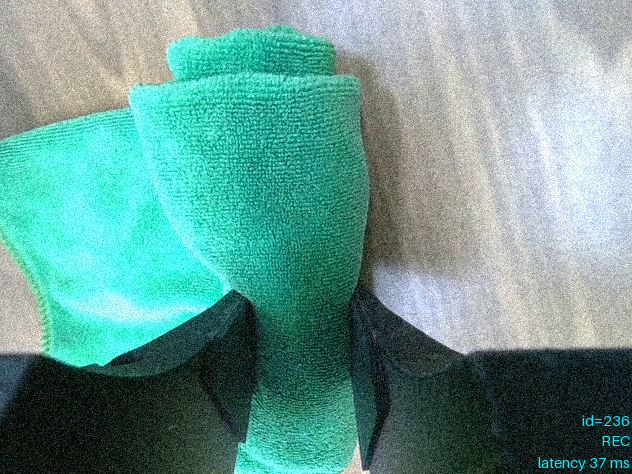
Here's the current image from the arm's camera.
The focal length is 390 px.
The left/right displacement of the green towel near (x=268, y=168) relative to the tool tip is 0.8 centimetres to the left.
